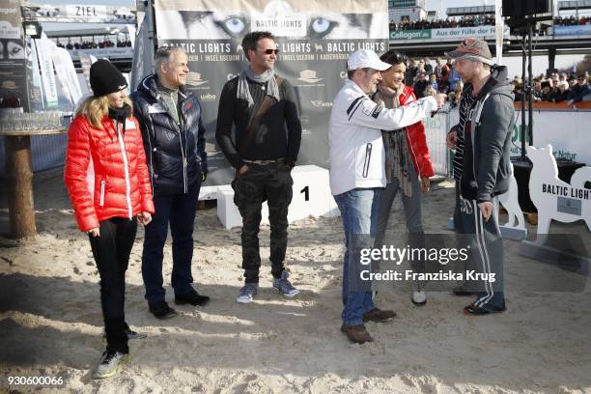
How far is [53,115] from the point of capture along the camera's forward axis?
657 cm

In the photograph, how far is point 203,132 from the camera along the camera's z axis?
4.65 m

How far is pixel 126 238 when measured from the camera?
12.0ft

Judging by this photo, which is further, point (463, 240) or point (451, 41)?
point (451, 41)

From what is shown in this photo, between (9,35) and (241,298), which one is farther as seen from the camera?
(9,35)

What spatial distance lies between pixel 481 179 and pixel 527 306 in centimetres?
119

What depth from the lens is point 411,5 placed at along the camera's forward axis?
50.0 meters

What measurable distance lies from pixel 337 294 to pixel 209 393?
187 centimetres

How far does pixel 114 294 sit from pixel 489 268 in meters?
2.59

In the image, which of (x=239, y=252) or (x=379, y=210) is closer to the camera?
(x=379, y=210)

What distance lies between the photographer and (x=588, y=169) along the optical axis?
5129 mm

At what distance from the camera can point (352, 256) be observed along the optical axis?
387cm

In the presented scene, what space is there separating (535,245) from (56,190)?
26.8ft

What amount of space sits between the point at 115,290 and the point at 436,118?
7.98 m

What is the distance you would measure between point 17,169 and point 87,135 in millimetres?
3818

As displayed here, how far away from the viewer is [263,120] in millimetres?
4504

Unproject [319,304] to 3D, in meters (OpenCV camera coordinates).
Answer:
(0.19, 0.85, 4.73)

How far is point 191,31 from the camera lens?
7723mm

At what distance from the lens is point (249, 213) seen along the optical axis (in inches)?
183

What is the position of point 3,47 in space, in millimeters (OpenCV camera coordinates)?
(-5220, -2666, 10680)

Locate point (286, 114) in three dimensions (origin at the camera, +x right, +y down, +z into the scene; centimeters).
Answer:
(-7, -64, 461)

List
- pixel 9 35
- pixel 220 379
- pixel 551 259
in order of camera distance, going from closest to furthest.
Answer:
pixel 220 379, pixel 551 259, pixel 9 35

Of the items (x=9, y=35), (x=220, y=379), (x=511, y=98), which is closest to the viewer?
(x=220, y=379)
